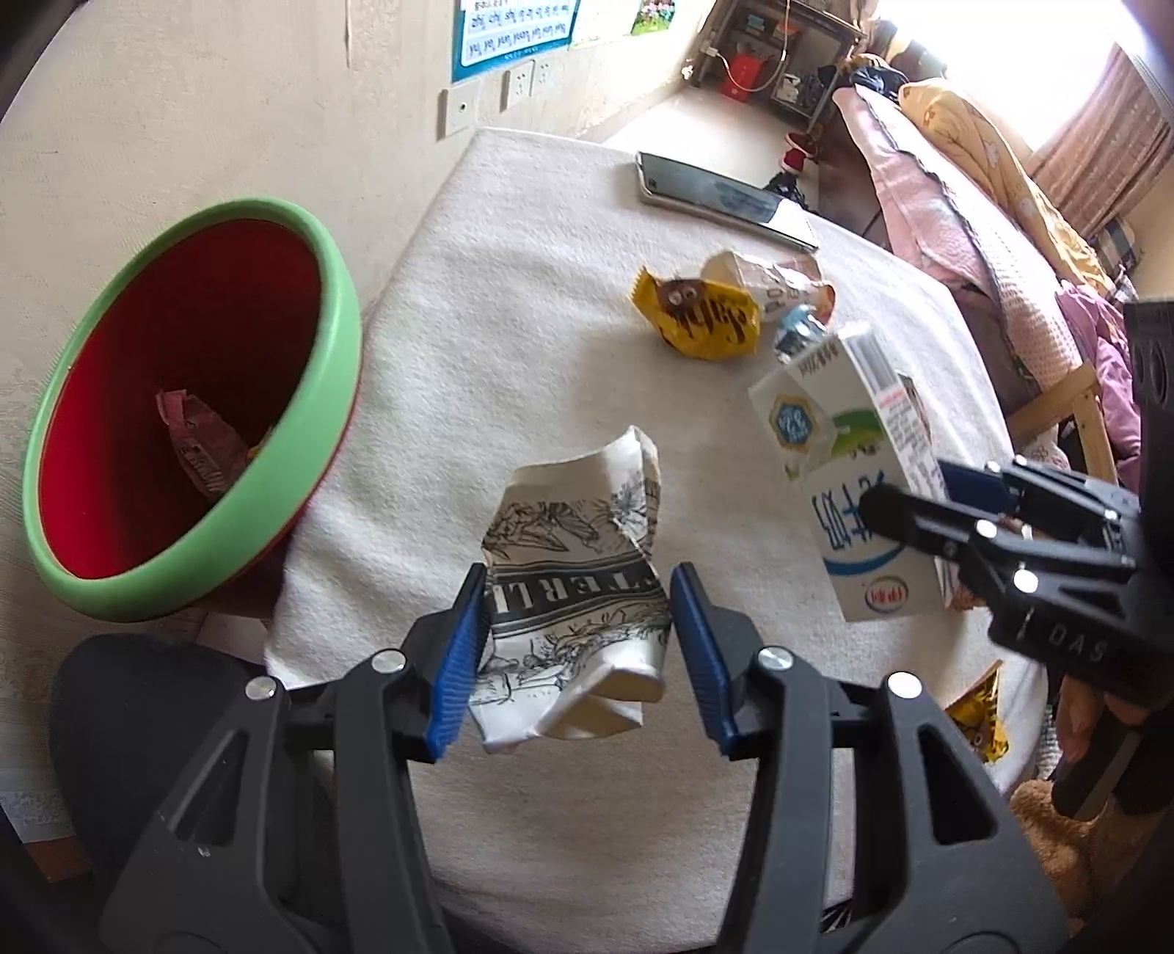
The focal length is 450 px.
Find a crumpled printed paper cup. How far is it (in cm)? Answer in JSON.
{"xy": [573, 588], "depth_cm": 10.6}
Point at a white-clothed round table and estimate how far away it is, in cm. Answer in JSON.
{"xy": [514, 294], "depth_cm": 23.2}
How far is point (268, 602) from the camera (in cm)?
15.7
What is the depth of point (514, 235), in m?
0.252
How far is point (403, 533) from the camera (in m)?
0.172
